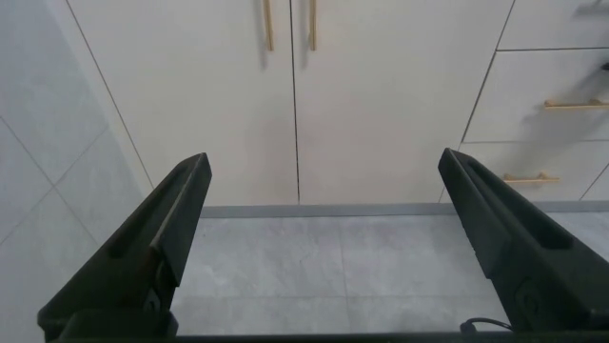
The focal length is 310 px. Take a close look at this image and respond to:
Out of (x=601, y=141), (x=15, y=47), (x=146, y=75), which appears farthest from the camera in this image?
(x=601, y=141)

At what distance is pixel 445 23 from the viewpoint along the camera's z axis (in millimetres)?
580

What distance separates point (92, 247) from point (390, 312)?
28.73 inches

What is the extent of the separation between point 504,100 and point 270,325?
773 mm

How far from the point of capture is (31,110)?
528mm

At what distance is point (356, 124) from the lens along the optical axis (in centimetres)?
73.2

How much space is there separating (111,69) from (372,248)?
80.7 cm

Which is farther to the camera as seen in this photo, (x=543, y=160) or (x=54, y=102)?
(x=543, y=160)

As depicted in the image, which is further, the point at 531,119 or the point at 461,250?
the point at 461,250

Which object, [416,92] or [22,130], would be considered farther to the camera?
[416,92]

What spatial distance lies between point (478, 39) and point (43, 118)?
2.701 ft

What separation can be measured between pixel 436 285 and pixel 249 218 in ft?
1.937

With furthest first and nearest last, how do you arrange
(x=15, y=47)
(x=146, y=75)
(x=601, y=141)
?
(x=601, y=141) > (x=146, y=75) > (x=15, y=47)

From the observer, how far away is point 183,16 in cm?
57.1

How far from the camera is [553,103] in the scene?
2.280 ft

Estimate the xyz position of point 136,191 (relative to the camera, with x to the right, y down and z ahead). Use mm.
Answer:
(-454, 42, 844)

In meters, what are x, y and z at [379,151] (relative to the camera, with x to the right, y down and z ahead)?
(0.192, -0.062, 0.785)

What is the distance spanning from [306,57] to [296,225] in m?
0.549

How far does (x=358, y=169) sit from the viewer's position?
0.828 metres

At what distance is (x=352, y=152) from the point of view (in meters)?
0.790

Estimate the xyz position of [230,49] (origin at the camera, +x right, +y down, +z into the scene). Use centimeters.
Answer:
(-14.3, -24.9, 61.1)

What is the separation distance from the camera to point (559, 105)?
2.271ft

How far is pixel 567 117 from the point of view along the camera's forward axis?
2.368 ft
